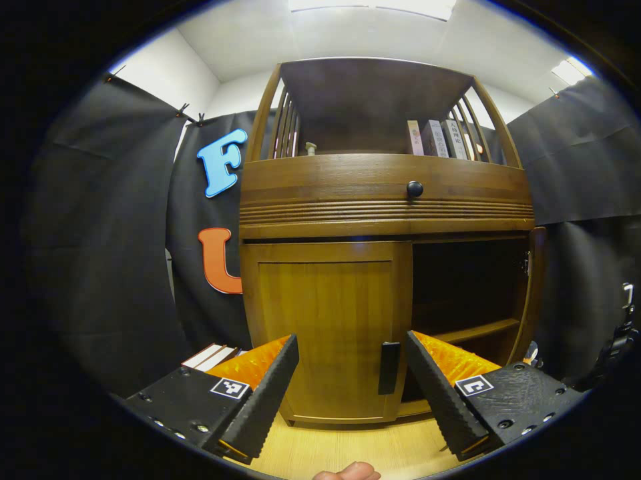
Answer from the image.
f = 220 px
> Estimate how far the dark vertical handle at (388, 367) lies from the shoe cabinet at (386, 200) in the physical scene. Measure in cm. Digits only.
32.8
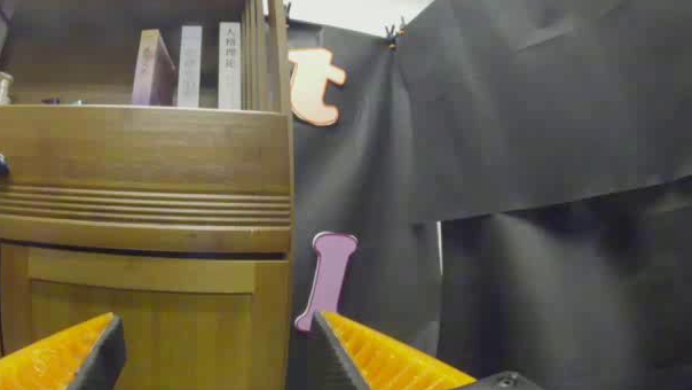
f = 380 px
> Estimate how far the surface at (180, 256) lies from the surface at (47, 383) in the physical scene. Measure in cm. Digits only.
23.2
